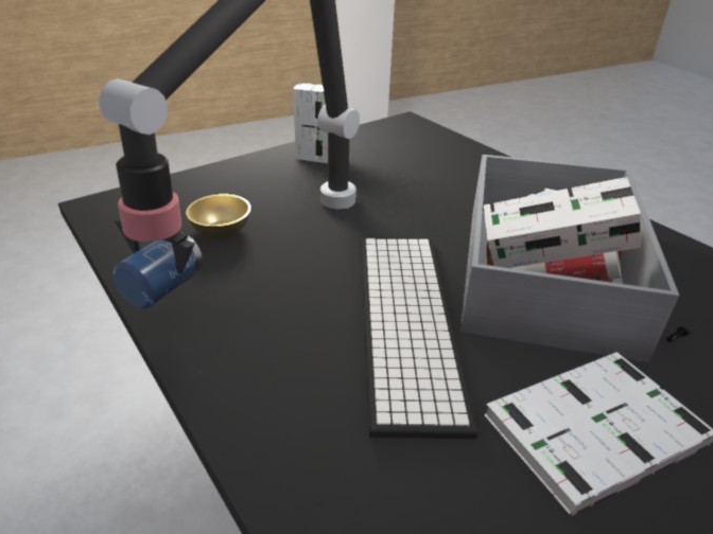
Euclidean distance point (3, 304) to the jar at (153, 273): 1403 millimeters.
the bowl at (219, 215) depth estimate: 1094 millimeters.
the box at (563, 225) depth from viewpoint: 786 millimeters.
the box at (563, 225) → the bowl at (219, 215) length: 632 millimeters.
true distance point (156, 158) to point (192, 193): 490 millimeters.
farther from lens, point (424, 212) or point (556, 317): Point (424, 212).
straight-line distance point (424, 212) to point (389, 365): 456 millimeters.
